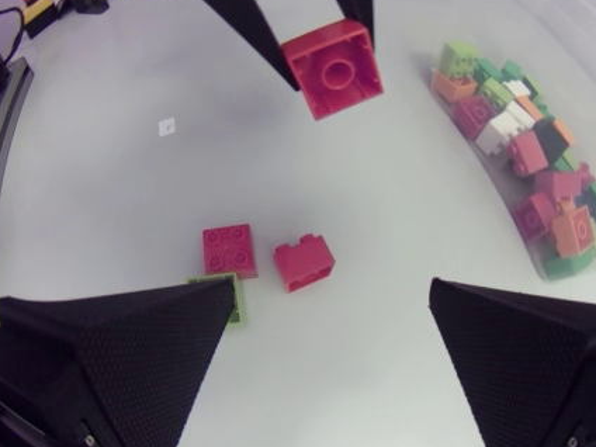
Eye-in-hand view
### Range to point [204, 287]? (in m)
0.087 meters

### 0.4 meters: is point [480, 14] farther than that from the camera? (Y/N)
N

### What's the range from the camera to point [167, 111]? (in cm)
26.6 centimeters

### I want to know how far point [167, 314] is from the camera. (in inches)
2.7 inches

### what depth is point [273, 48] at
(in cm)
10.7 centimeters

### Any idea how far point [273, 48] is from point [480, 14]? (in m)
0.180 meters

